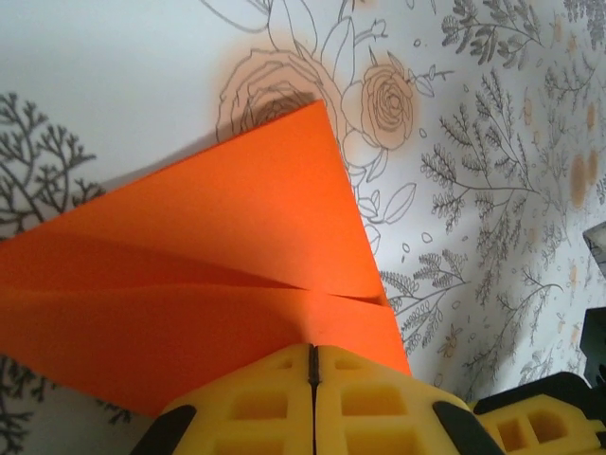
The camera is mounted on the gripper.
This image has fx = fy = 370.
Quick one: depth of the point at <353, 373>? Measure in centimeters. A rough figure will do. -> 7 centimeters.
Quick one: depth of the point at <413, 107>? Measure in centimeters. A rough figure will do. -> 12 centimeters.
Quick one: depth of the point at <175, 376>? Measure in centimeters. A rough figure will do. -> 7 centimeters.
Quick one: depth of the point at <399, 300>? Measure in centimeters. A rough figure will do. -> 12 centimeters.
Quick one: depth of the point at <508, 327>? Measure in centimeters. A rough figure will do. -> 19 centimeters.
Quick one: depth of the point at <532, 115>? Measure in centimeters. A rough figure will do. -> 20 centimeters.
